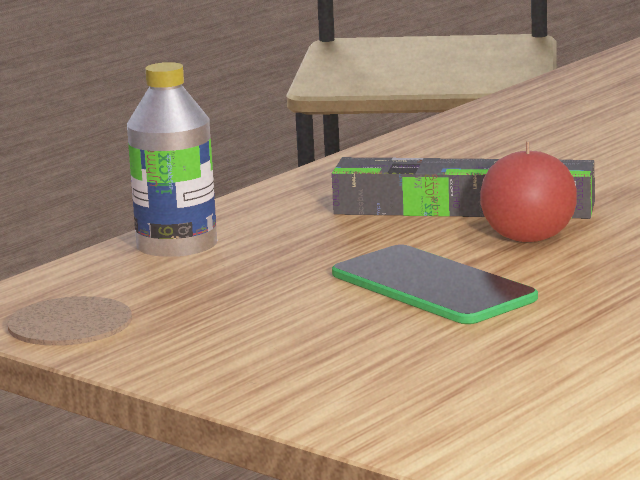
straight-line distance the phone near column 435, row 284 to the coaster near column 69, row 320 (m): 0.27
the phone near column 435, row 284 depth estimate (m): 1.56
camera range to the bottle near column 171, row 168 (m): 1.66
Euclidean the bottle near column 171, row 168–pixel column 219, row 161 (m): 3.03
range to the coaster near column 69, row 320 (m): 1.54
